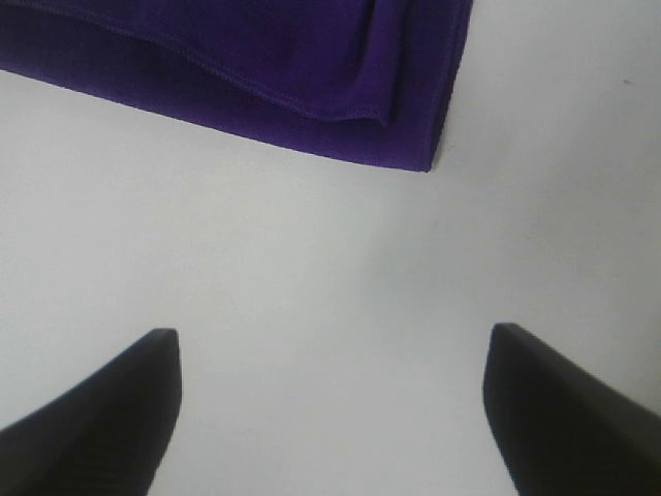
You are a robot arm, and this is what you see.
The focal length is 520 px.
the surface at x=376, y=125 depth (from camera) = 25.0 centimetres.
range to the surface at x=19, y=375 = 29.8 centimetres.
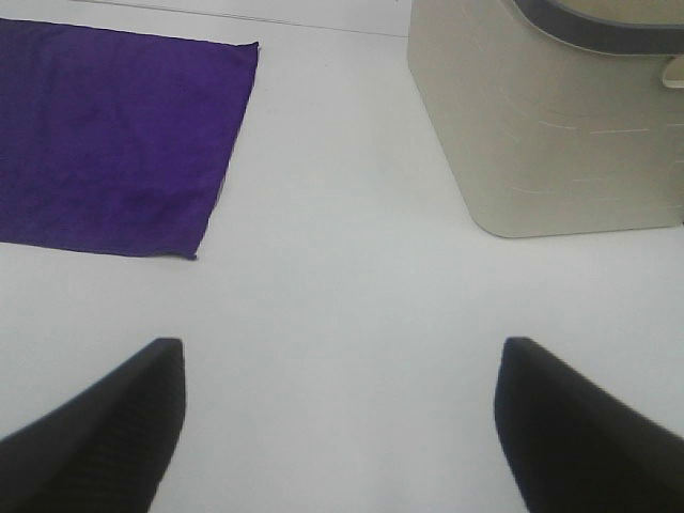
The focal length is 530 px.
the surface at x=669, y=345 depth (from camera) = 42.1 centimetres.
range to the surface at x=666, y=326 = 43.3 centimetres.
